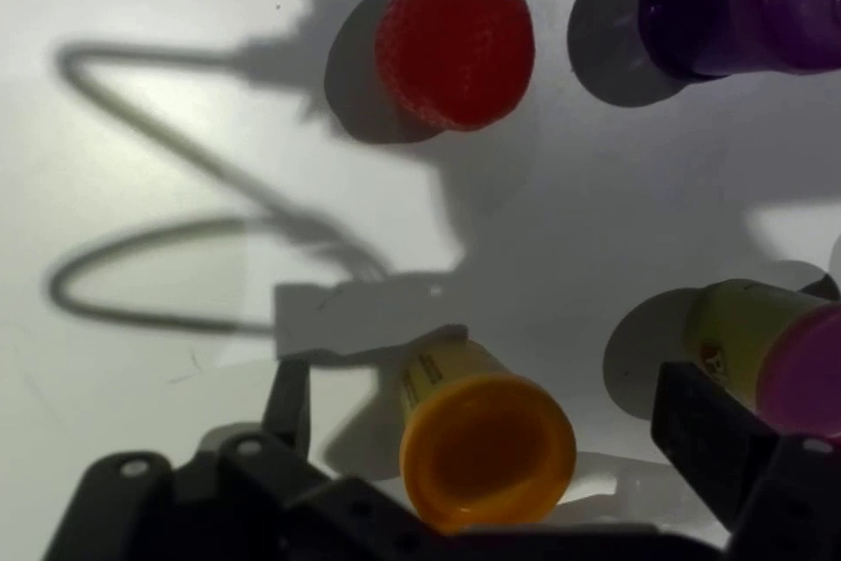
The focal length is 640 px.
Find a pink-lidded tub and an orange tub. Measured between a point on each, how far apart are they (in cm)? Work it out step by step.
Pink-lidded tub: at (836, 373), depth ~ 19.2 cm
Orange tub: at (489, 454), depth ~ 18.8 cm
Gap in the image plane ~ 10.7 cm
Depth gap = 19.2 - 18.8 = 0.4 cm
Distance = sqrt(gap in the image plane**2 + depth gap**2) = sqrt(10.7**2 + 0.4**2) = 10.7 cm
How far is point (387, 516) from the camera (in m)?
0.089
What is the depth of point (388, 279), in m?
0.225
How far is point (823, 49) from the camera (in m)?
0.155
